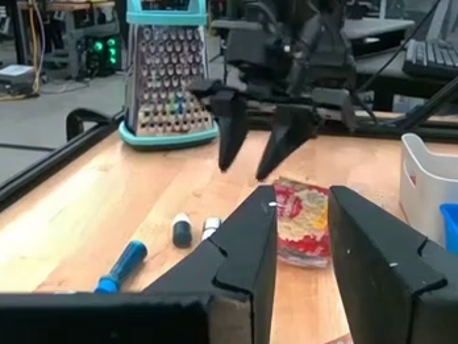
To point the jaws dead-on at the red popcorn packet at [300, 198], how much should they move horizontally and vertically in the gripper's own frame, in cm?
The gripper should go 3.4 centimeters to the right and 19.3 centimeters down.
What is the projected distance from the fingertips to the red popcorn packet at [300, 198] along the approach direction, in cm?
Close to 34.0 centimeters.
